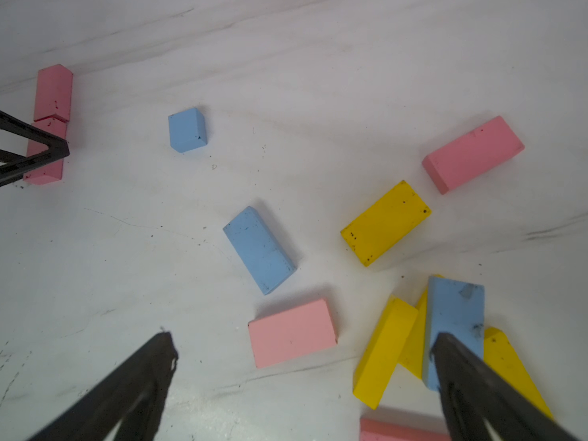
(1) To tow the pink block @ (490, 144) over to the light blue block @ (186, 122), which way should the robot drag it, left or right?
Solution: left
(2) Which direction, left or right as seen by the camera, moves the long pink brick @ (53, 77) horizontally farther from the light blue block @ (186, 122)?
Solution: left
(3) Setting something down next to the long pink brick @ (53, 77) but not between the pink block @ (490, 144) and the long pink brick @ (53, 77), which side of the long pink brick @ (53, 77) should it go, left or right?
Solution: left
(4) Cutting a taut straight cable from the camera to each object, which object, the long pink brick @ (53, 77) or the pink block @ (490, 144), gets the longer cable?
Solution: the long pink brick
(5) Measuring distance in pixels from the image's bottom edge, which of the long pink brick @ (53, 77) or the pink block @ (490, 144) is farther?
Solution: the long pink brick
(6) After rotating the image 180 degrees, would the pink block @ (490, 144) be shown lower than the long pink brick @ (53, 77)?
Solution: no
